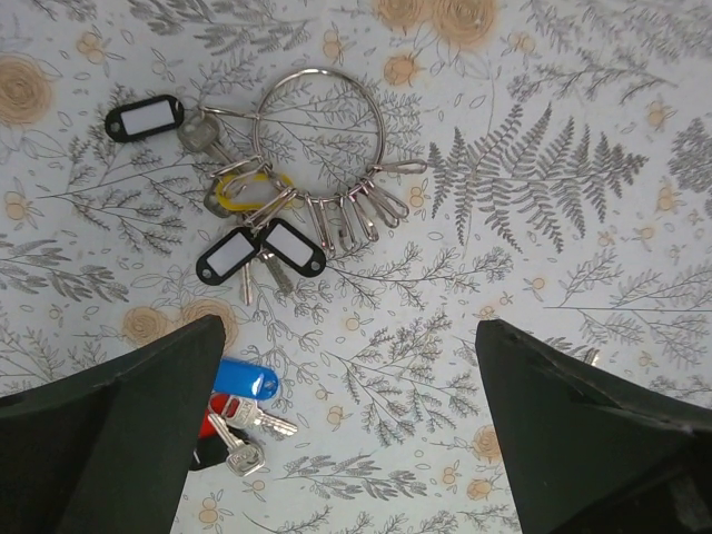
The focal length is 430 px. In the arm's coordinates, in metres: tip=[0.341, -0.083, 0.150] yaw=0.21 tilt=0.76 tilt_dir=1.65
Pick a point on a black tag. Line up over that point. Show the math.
Black tag: at (135, 121)
Going straight down, the gripper lands at: (325, 273)
Offset right in the image ≈ -0.116 m
Offset up in the image ≈ 0.095 m
Image right, in the arm's axes = (cos(yaw), sin(yaw)) = (cos(0.21), sin(0.21)) = (0.978, 0.208)
Image up, in the arm's axes = (-sin(yaw), cos(yaw)) = (-0.208, 0.978)
Move = offset right × image right + offset up × image up = -0.116 × (0.978, 0.208) + 0.095 × (-0.208, 0.978) = (-0.133, 0.069) m
Target = tip + move = (0.341, -0.083) + (-0.133, 0.069) = (0.208, -0.014) m
Distance to move = √((-0.133)² + 0.069²) = 0.150 m
Lined up before the move (within 0.02 m)? 0.150 ≥ 0.02, so no
